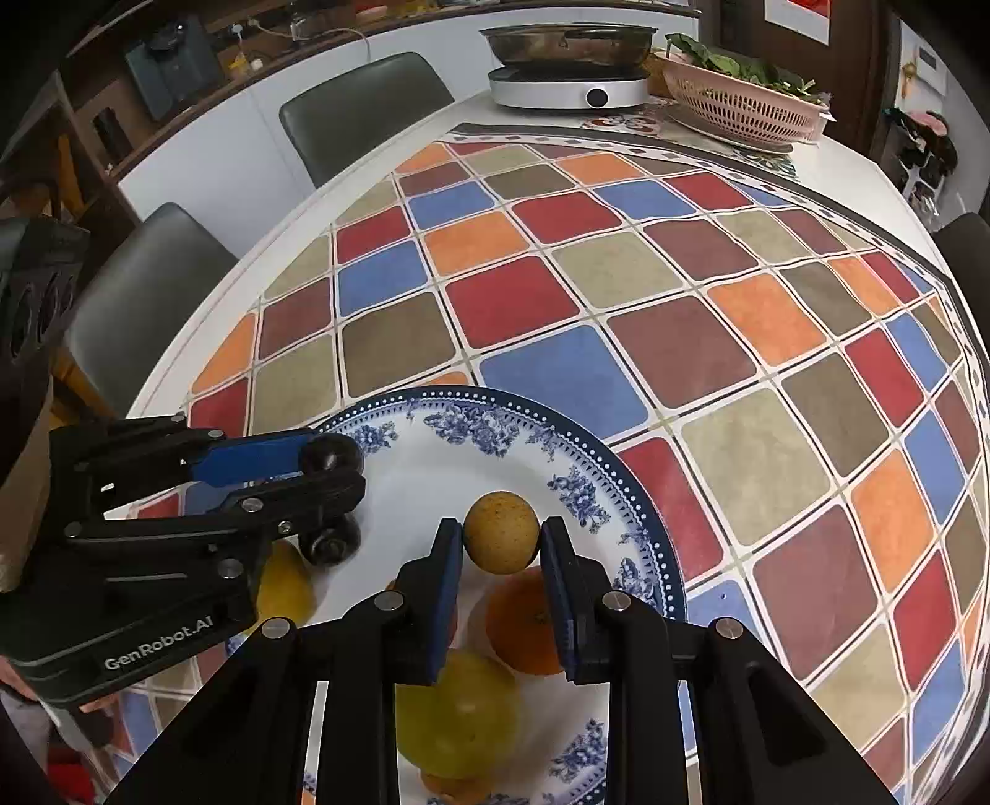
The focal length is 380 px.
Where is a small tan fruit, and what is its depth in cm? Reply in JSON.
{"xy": [502, 539], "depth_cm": 11.0}
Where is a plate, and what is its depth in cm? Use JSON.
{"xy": [427, 459], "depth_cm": 17.5}
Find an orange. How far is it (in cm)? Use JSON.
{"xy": [523, 626], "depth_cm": 11.2}
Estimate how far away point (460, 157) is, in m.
0.352
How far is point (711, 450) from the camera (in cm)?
16.1
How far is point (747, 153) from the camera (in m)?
0.311
